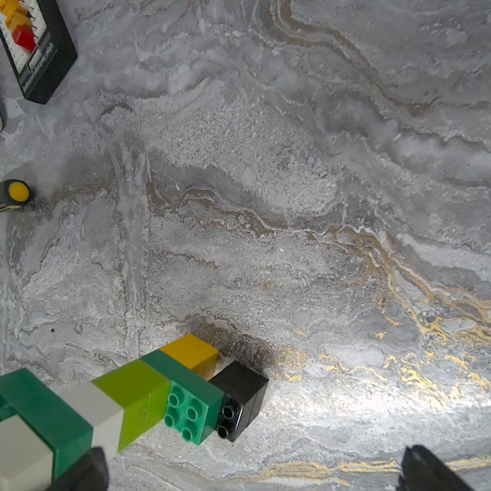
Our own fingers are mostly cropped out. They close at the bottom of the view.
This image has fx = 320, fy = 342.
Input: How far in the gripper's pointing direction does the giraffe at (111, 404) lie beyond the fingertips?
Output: Around 0.076 m to go.
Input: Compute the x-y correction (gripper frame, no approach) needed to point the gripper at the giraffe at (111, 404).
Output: It's 0.088 m to the left and 0.056 m down in the gripper's frame.
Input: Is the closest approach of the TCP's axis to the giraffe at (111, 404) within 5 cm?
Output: No
